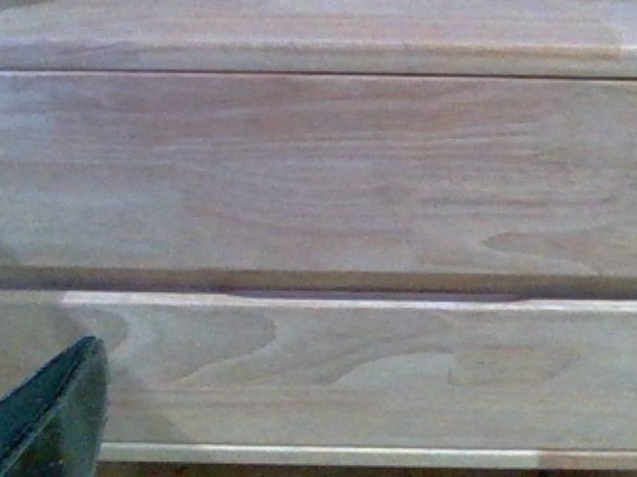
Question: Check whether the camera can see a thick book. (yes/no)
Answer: No.

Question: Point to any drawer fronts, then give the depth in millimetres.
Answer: (372, 175), 426 millimetres

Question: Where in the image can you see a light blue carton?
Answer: This photo doesn't show any light blue carton.

